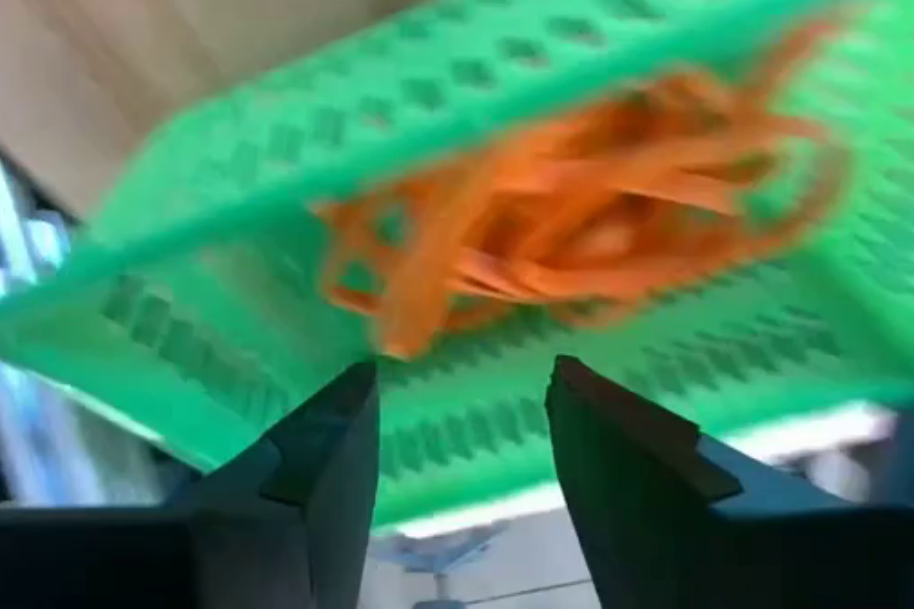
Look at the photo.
1. How far does the green basket at pixel <189, 334> sit to either side of the jaws?
Left: 5.5 centimetres.
2. The green basket at pixel <189, 334>: how far in front of the fingers, along the direction the hand points?
Roughly 0.9 centimetres.
